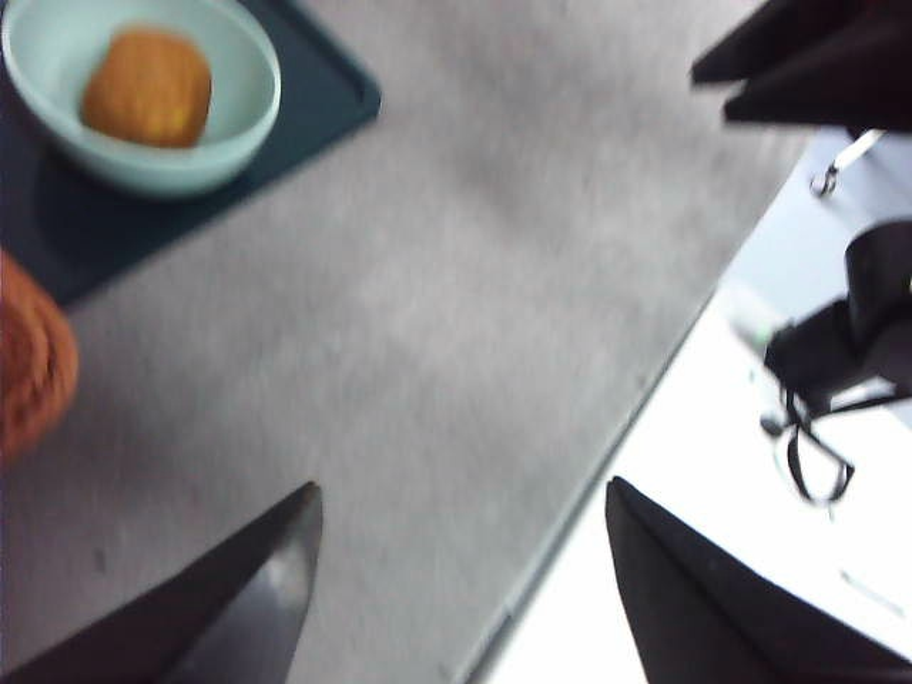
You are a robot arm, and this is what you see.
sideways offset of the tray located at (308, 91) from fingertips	4.1 inches to the left
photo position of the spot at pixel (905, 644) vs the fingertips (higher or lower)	lower
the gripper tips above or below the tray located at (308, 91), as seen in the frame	below
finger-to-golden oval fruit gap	11.5 inches
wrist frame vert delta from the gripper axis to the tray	3.0 inches up
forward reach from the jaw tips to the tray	13.5 inches
